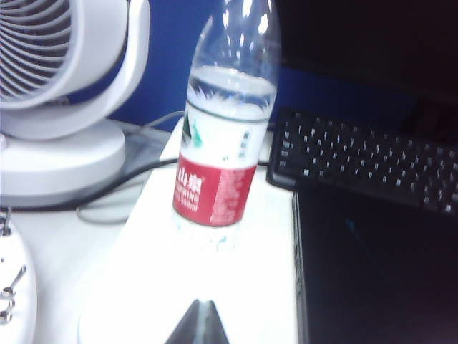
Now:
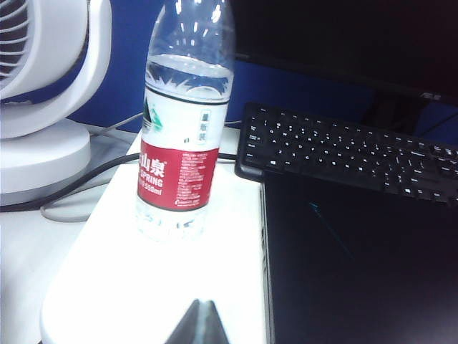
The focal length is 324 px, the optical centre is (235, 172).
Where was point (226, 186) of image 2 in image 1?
[258, 195]
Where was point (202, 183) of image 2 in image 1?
[238, 199]
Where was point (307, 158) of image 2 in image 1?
[342, 168]
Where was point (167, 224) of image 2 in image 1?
[202, 238]
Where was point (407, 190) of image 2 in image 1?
[448, 207]
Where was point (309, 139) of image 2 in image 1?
[345, 147]
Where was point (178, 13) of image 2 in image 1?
[225, 25]
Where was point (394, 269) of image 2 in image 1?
[436, 299]
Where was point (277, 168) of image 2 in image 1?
[310, 178]
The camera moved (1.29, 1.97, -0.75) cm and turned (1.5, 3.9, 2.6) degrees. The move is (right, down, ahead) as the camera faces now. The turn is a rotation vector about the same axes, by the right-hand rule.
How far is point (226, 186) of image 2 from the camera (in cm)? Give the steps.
Same point in image 1: (258, 195)
Lens distortion: small
Corrected for the turn = (258, 195) rotated by (-1.5, -3.9, -2.6) degrees = (237, 203)
Disparity in y = 203 - 186 = 17 px
Pixels from centre = 203 - 172 = 31 px
Depth = (focal length × move down - pixels from centre × move ahead) / disparity = (324 × 1.97 - 31 × (-0.75)) / 17 = (638.28 - (-23.25)) / 17 = 661.53 / 17 = 38.9 cm
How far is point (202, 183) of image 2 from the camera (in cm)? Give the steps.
Same point in image 1: (238, 199)
Lens distortion: small
Corrected for the turn = (238, 199) rotated by (-1.5, -3.9, -2.6) degrees = (217, 208)
Disparity in y = 208 - 183 = 25 px
Pixels from centre = 208 - 172 = 36 px
Depth = (focal length × move down - pixels from centre × move ahead) / disparity = (324 × 1.97 - 36 × (-0.75)) / 25 = (638.28 - (-27)) / 25 = 665.28 / 25 = 26.6 cm
